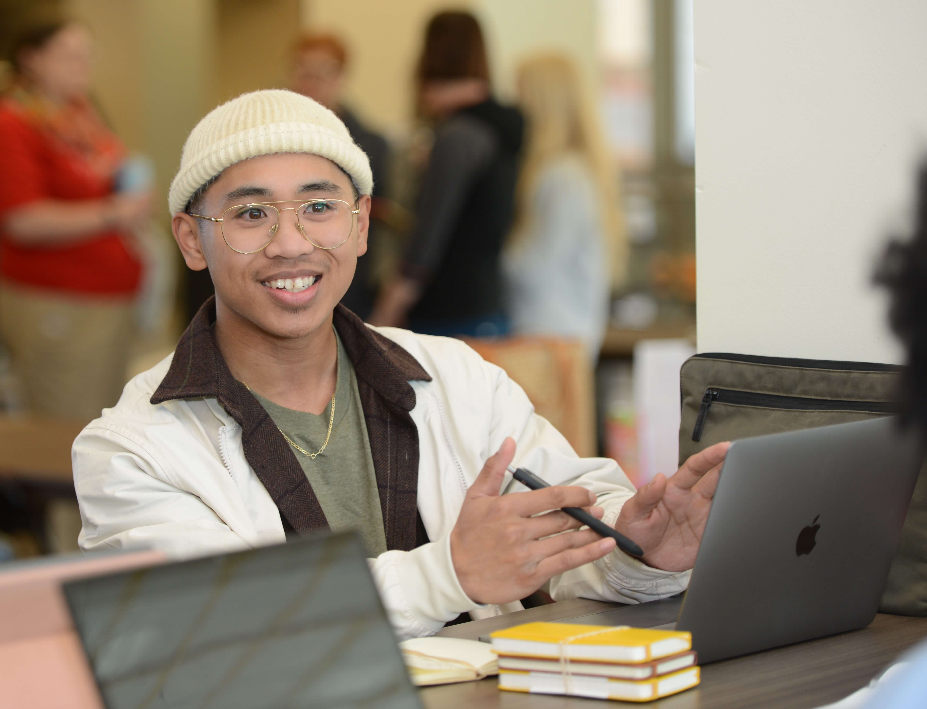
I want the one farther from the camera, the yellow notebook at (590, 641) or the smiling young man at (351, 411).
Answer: The smiling young man
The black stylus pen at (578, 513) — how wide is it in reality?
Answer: 0.01 m
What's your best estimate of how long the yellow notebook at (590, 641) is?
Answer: 0.13 m
